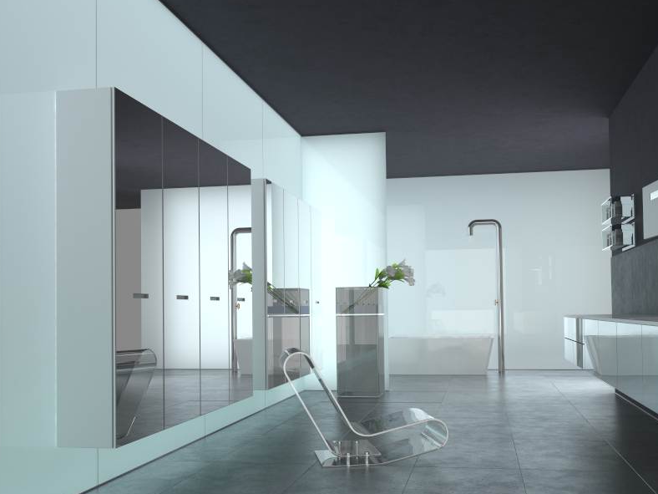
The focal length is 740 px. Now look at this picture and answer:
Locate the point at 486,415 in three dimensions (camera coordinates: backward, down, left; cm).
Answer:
(-806, 186, -174)

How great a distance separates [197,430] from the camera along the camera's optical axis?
267 inches

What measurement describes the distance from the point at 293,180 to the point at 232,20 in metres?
4.00

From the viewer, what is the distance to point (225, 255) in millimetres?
6527

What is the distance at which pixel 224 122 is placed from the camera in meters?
7.81

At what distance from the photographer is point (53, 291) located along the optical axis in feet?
15.1

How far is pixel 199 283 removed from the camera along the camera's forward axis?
19.4 ft

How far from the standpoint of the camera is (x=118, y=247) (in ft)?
15.2

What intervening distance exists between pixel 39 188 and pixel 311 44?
3.67 meters

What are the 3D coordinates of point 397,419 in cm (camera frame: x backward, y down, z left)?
(-588, 138, -55)

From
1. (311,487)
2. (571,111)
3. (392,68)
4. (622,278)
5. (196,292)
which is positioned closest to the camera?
(311,487)

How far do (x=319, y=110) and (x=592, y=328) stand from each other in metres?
4.64

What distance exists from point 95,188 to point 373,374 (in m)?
5.98

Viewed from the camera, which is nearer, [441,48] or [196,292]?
[196,292]

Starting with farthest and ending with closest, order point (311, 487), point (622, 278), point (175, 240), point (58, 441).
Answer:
1. point (622, 278)
2. point (175, 240)
3. point (311, 487)
4. point (58, 441)

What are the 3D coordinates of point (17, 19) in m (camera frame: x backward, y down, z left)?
(-4.39, -1.30, 1.79)

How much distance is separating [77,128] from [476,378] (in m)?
9.17

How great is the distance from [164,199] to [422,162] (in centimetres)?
852

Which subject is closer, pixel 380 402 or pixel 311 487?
pixel 311 487

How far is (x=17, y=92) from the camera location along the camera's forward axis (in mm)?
4356

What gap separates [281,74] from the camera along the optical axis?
832 cm

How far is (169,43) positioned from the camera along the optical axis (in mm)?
6499

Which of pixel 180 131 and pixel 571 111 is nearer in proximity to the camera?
pixel 180 131
